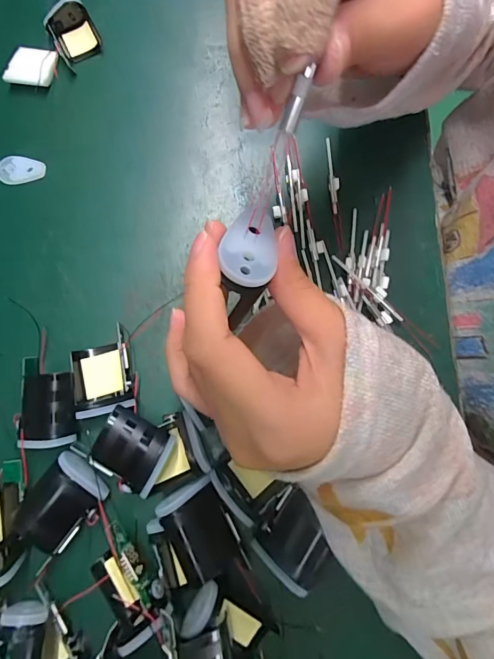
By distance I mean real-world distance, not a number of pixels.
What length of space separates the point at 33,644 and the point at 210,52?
0.39 metres

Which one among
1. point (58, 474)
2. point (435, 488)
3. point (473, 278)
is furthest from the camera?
point (473, 278)

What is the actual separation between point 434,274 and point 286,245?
17.3 centimetres

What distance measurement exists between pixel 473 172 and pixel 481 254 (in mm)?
93

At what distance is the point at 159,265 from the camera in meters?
0.27

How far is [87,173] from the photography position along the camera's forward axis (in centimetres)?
27.8

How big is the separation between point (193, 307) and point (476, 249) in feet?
0.72

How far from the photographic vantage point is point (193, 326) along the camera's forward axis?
13.2 cm

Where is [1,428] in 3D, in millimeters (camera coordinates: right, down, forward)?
(-156, 58, 260)

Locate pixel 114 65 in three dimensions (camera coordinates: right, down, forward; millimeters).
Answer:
(-109, -216, 282)

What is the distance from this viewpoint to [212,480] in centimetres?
25.3

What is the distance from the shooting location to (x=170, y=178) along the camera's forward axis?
0.28 m

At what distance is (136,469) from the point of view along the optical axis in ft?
0.81

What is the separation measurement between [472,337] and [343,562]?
0.15m

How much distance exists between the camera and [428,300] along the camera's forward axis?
0.28 metres

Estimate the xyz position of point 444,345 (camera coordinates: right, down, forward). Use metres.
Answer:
(0.126, 0.005, 0.281)

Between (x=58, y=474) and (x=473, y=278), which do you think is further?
(x=473, y=278)

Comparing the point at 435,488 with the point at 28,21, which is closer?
the point at 435,488

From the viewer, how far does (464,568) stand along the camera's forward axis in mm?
198

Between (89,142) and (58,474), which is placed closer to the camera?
(58,474)

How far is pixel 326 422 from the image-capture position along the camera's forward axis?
0.15 meters

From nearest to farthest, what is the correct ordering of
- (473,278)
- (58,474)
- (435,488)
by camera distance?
(435,488) → (58,474) → (473,278)

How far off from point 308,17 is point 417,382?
132mm
